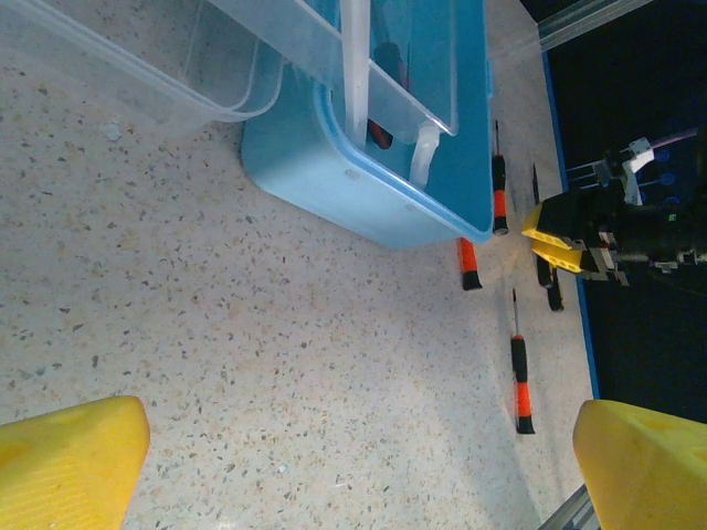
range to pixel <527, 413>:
413 mm.
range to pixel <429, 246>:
350 mm.
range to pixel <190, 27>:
216 mm.
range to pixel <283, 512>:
210 mm.
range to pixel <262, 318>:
220 mm.
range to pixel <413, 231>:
263 mm.
